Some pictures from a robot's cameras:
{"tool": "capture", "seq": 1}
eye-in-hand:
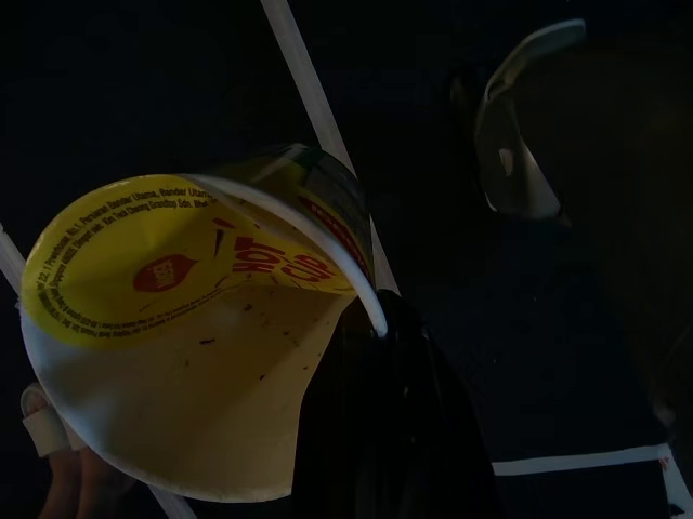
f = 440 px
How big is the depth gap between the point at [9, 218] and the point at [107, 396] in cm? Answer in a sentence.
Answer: It's 60.1cm farther away.
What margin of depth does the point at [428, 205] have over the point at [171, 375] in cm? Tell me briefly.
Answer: By about 45.1cm.
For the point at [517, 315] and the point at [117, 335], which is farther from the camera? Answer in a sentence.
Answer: The point at [517, 315], it's more distant.
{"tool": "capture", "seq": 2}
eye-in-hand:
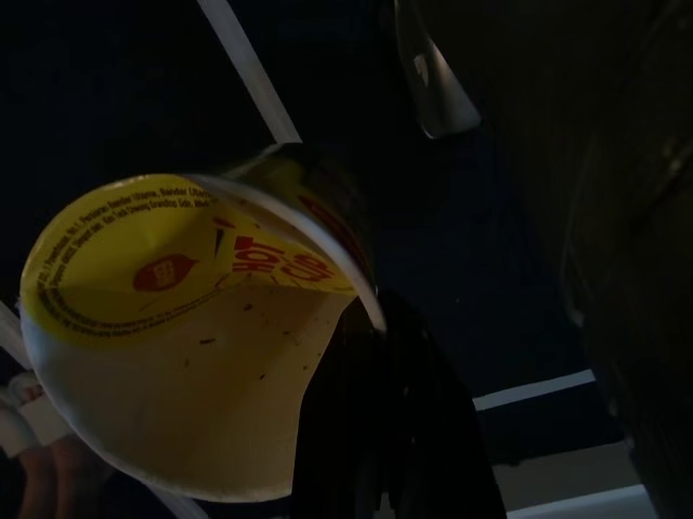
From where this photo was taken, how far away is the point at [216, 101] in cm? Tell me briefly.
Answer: About 51.9cm from the camera.
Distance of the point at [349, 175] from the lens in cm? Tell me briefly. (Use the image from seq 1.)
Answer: Somewhere near 16.2cm.
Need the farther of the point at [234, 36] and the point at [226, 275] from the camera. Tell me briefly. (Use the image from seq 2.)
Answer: The point at [234, 36].
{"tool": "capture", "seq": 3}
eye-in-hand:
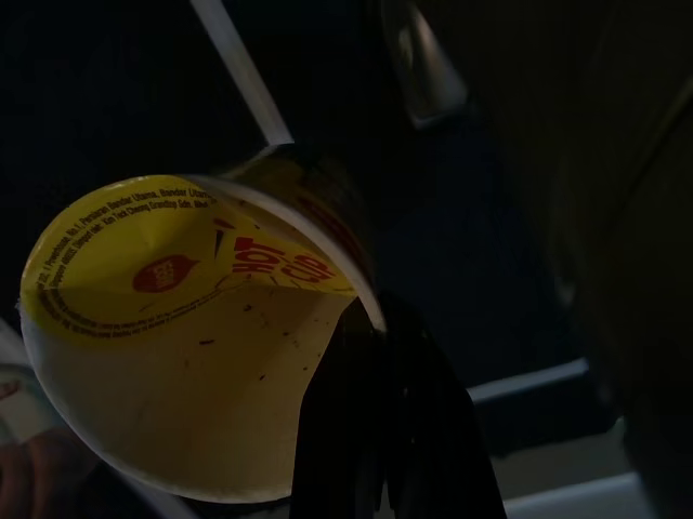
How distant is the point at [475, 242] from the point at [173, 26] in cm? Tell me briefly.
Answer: 42.8cm or so.
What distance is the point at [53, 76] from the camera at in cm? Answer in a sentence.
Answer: That's 50.8cm.
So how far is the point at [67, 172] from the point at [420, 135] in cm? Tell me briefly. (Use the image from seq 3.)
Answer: About 44.2cm, straight-line.
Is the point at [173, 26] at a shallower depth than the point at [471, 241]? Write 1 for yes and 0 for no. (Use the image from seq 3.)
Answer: 1
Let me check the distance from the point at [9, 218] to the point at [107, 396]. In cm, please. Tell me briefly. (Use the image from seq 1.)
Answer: Roughly 78.2cm in a straight line.
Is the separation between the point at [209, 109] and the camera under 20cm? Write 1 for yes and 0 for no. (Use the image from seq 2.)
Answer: 0
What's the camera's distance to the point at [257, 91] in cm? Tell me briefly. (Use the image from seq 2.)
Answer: Looks like 50.9cm.
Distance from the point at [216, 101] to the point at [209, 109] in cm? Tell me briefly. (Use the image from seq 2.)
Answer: Just about 1.3cm.
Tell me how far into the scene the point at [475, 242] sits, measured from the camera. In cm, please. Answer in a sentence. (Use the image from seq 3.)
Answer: I'd say 55.8cm.
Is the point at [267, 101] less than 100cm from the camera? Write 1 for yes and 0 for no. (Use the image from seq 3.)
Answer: 1
